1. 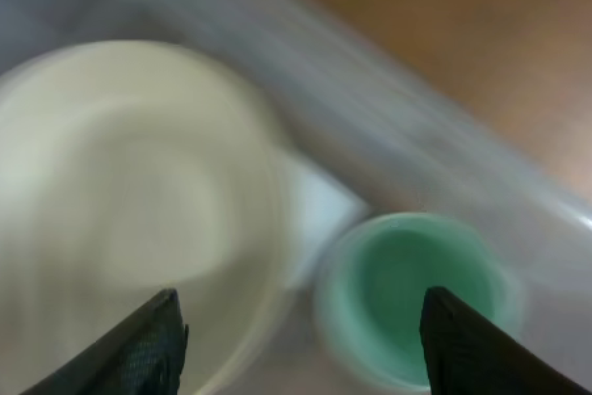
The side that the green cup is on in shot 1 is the right.
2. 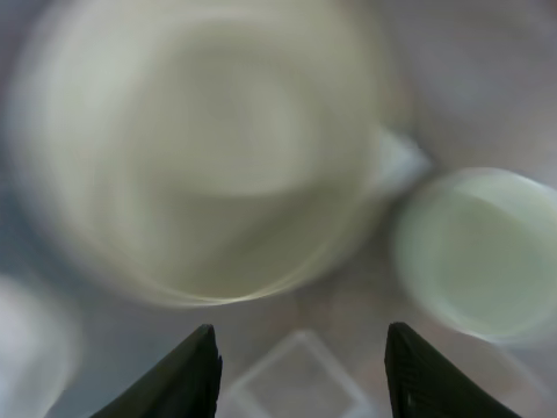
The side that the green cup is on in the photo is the right.
